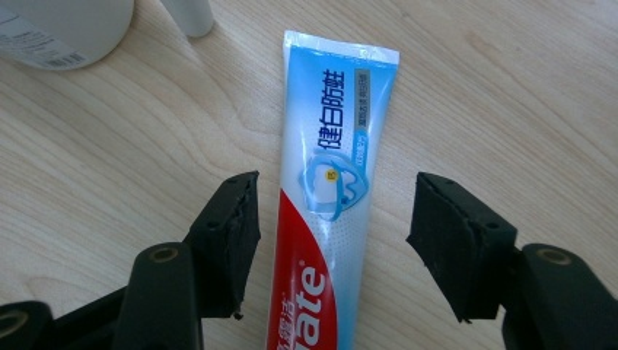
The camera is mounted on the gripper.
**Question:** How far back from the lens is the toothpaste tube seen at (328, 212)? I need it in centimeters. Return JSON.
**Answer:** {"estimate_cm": 13.4}

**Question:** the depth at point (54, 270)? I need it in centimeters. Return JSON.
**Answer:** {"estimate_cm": 15.0}

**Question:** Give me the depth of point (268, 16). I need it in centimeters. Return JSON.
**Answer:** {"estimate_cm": 16.3}

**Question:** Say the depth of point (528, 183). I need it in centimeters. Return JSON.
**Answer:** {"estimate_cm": 16.9}

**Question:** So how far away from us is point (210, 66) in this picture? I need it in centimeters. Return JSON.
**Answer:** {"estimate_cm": 15.9}

